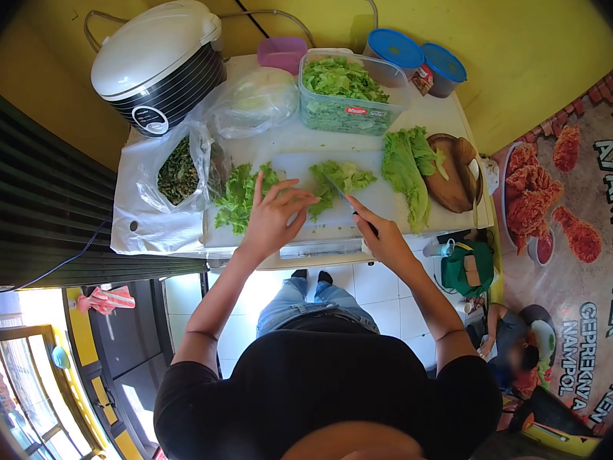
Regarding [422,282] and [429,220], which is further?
[429,220]

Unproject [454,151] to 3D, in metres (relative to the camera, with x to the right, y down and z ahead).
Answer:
(0.347, -0.182, 0.450)

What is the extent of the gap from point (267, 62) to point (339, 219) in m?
0.435

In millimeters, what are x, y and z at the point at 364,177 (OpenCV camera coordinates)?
(111, -100, 432)

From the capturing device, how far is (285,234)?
36.6 centimetres

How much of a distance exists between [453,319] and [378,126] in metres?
0.398

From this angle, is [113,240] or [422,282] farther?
[113,240]

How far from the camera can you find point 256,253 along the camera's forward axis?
356 mm

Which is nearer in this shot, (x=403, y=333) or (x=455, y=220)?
(x=455, y=220)

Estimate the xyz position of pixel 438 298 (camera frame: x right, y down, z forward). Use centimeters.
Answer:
(22.4, 11.8, 34.5)

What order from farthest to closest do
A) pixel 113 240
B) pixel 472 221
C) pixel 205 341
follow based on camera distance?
1. pixel 472 221
2. pixel 113 240
3. pixel 205 341

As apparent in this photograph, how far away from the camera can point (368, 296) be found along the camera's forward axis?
4.323 feet

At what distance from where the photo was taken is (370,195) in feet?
1.445

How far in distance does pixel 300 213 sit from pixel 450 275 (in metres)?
1.316

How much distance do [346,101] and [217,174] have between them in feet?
0.848

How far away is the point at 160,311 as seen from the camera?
1121 millimetres

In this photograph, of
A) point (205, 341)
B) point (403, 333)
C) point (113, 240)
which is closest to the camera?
point (205, 341)

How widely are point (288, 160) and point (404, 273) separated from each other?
29.7 centimetres

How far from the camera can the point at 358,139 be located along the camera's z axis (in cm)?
46.4

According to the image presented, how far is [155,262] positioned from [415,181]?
0.850m

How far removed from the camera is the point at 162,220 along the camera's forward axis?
1.350 ft

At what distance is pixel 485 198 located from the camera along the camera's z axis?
0.472 metres

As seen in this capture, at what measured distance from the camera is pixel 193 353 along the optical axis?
28.8cm
